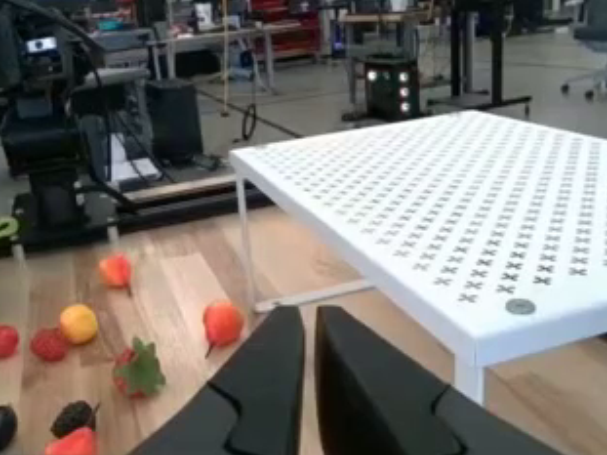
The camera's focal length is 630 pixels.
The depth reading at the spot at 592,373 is 422 millimeters.
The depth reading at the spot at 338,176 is 397 millimeters.
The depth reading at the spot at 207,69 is 4728 millimeters.
